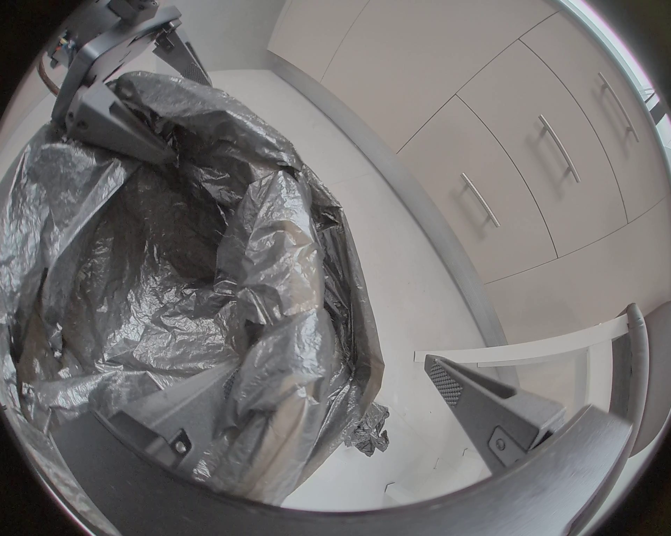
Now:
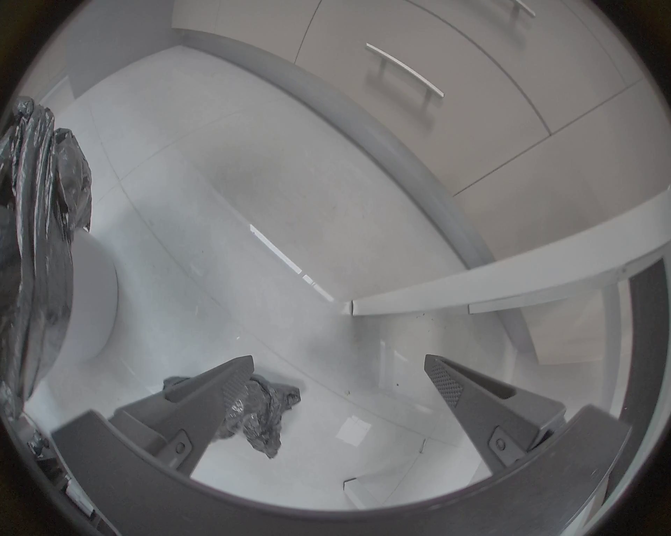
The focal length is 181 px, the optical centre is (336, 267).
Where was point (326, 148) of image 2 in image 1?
[403, 231]
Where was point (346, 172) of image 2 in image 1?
[415, 254]
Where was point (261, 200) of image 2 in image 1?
[368, 271]
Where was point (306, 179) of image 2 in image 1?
[393, 258]
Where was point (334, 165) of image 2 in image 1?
[409, 247]
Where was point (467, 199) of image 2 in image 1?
[493, 288]
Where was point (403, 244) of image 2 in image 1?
[444, 312]
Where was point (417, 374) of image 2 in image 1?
[442, 407]
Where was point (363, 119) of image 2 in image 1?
[434, 214]
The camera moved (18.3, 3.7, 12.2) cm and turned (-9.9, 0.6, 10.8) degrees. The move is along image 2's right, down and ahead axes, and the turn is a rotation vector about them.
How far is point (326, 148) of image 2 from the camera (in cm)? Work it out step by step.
Match in image 1: (403, 231)
Lens distortion: too large to triangulate
Estimated depth ≈ 35.9 cm
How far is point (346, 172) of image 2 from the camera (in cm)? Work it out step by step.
Match in image 1: (415, 254)
Lens distortion: too large to triangulate
Estimated depth ≈ 36.2 cm
